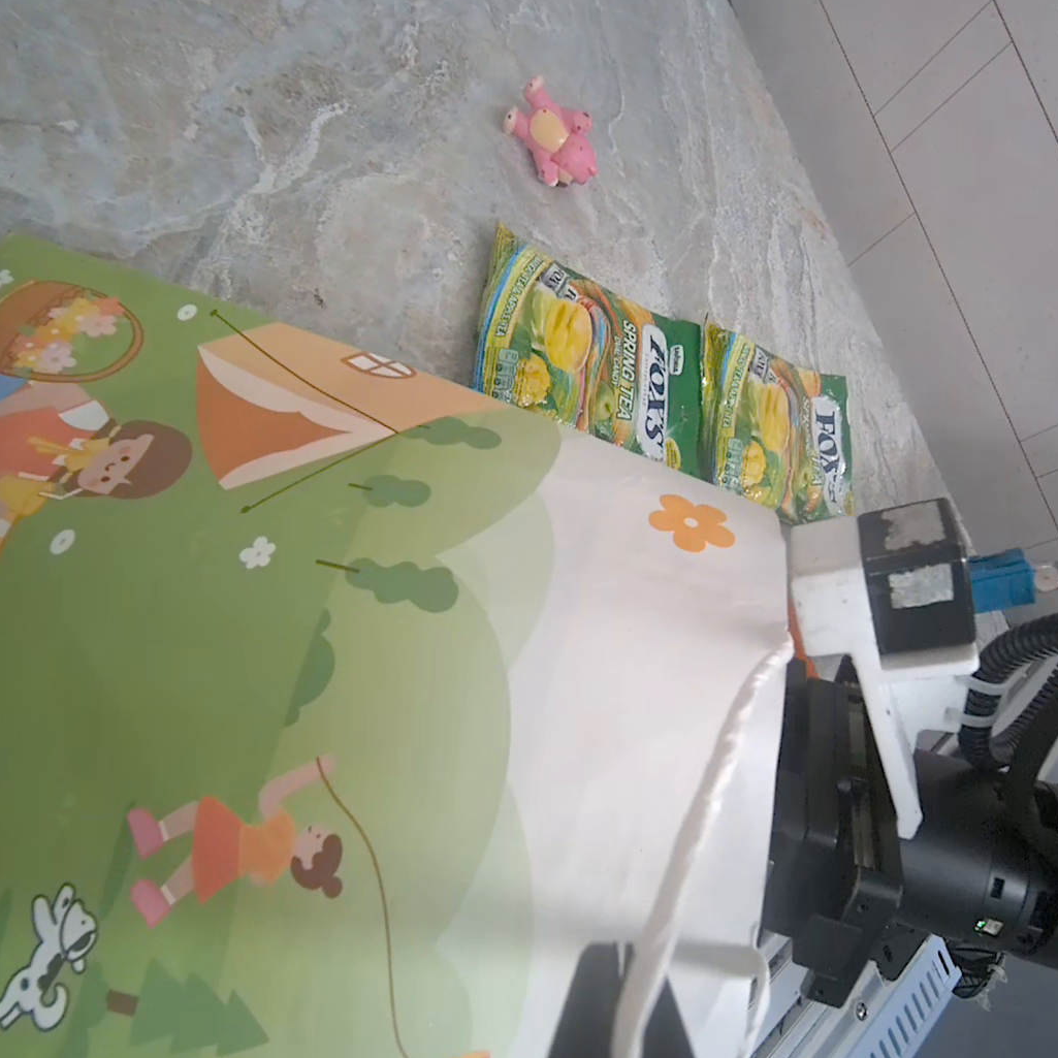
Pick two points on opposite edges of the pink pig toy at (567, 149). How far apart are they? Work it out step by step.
True size ≈ 6.8 cm
Opposite edges: (516, 108), (596, 172)
Size in pixels = √((596 - 516)² + (172 - 108)²) = 102 px
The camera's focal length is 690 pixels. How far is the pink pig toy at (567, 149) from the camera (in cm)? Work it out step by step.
Distance = focal length × true size / size in pixels = 690 × 6.8 / 102 = 46.0 cm
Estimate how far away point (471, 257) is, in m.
0.44
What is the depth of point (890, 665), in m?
0.19
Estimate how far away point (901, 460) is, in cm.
64.3
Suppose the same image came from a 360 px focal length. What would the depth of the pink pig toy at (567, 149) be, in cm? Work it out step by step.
Distance = focal length × true size / size in pixels = 360 × 6.8 / 102 = 24.0 cm
